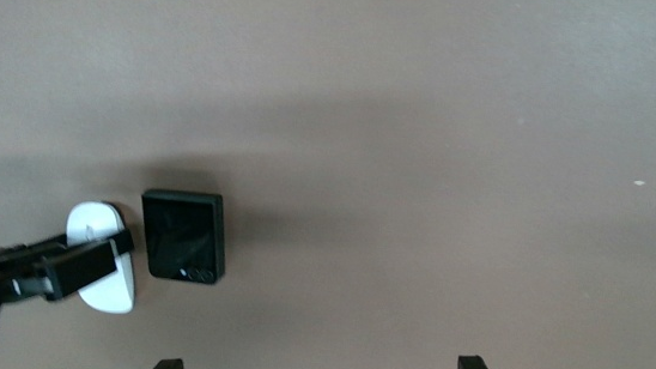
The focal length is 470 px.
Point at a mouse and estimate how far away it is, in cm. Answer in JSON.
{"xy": [113, 294], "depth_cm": 44.1}
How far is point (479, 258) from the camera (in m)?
0.381
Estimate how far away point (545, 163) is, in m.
0.352
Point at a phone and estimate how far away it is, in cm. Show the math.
Location: (183, 237)
Endpoints: (182, 192), (184, 281)
Size in the image = √((184 − 182)² + (281 − 192)²) = 89 px
Actual size ≈ 8.3 cm
Depth = focal length × actual size ÷ size in the image = 470 × 8.3 ÷ 89 = 43.8 cm
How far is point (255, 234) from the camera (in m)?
0.416
